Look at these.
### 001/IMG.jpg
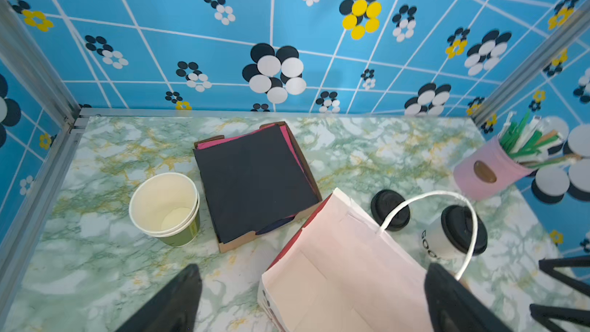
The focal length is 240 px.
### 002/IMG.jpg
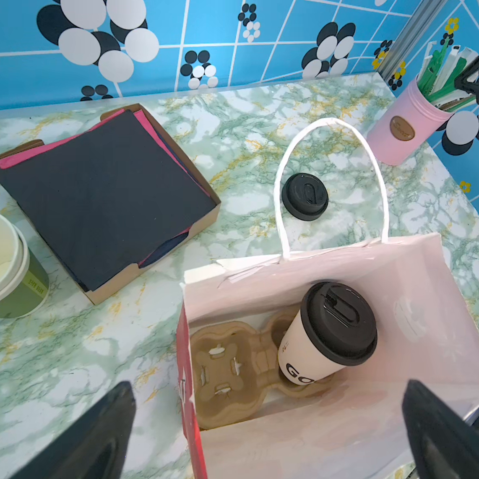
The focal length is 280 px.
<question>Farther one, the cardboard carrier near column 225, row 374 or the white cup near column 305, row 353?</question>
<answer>The cardboard carrier.</answer>
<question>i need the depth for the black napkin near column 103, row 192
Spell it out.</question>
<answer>Three hundred sixty-two millimetres.</answer>
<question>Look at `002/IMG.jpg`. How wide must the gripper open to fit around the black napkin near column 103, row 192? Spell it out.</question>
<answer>One hundred eighty-one millimetres.</answer>
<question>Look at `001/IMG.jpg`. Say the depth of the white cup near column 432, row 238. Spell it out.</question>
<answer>Five hundred eight millimetres.</answer>
